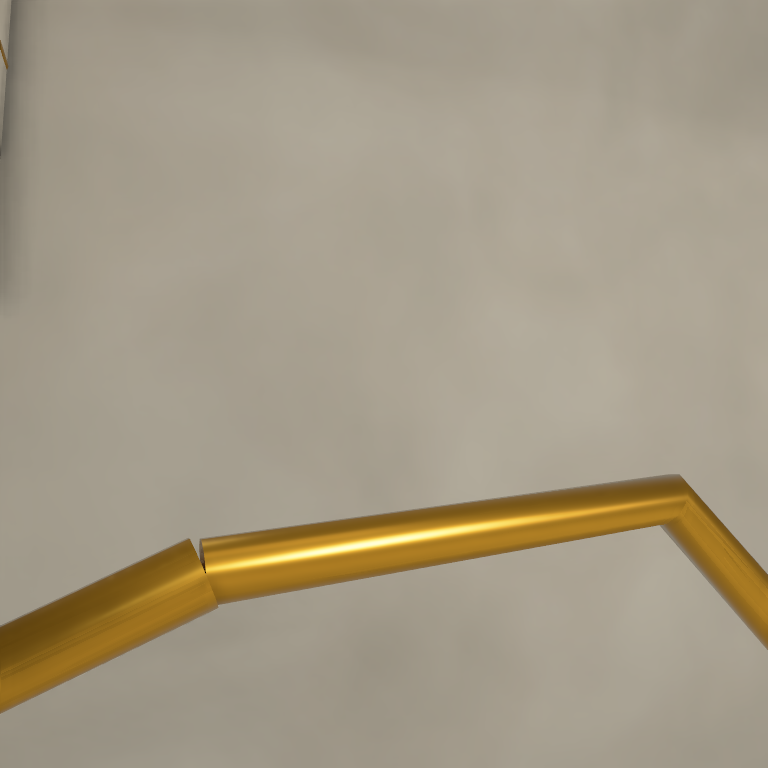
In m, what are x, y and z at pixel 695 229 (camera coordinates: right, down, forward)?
(0.530, -0.263, 1.205)

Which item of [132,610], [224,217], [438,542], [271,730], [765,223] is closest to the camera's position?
[132,610]

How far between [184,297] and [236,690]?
49.4 centimetres

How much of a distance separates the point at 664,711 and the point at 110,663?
794 millimetres

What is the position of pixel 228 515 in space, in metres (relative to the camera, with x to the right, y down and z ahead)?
(-0.196, 0.165, 0.892)

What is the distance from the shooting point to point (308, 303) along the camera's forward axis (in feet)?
3.156

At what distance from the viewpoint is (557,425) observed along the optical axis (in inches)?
41.98

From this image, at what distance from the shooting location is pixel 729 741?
3.592 feet

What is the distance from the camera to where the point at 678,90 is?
4.045 ft

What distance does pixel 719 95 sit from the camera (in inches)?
49.75

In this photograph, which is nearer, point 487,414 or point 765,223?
point 487,414

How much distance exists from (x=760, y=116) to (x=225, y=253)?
3.325 ft

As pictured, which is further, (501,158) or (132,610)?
(501,158)

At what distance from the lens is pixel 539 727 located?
39.12 inches

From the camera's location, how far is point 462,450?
39.74 inches

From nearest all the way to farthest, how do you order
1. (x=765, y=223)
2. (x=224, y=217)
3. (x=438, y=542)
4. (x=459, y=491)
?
(x=438, y=542) < (x=224, y=217) < (x=459, y=491) < (x=765, y=223)

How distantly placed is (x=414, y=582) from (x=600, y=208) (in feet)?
2.162

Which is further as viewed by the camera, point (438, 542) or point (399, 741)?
point (399, 741)

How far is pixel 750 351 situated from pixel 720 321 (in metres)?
0.077

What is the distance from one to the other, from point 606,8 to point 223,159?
72.8 centimetres

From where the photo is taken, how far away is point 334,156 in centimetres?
100.3

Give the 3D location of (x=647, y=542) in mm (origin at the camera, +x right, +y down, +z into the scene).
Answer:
(406, 244, 1092)

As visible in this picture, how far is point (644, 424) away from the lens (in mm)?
1119
